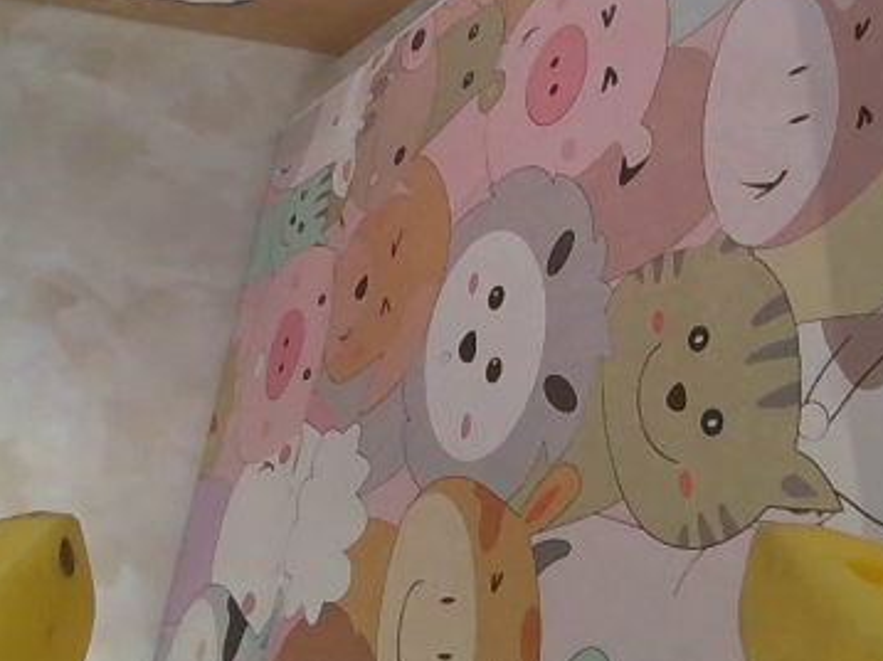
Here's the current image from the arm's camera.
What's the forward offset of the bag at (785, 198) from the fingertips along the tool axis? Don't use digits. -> seven centimetres
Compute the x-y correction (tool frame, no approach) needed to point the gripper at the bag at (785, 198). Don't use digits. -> six centimetres right / zero centimetres up
